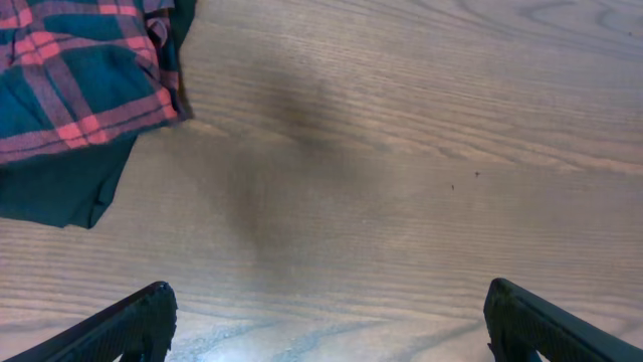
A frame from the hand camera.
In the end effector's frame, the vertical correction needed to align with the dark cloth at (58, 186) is 2 in down.
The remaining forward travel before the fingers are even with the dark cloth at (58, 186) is 7 in.
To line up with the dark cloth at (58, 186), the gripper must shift left.
